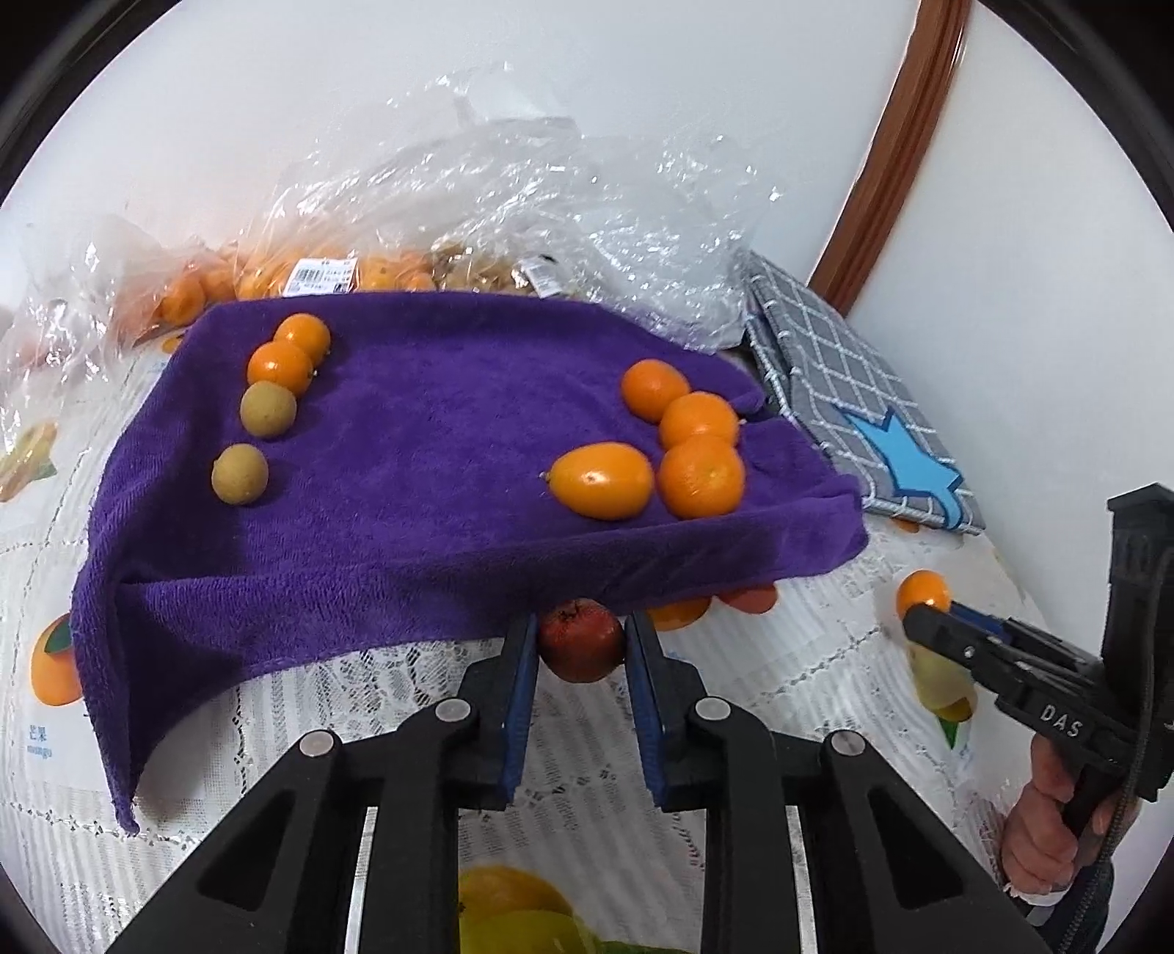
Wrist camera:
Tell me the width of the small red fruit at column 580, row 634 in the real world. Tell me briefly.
My estimate is 1 inch.
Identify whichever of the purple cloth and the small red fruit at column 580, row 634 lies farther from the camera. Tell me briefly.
My answer is the purple cloth.
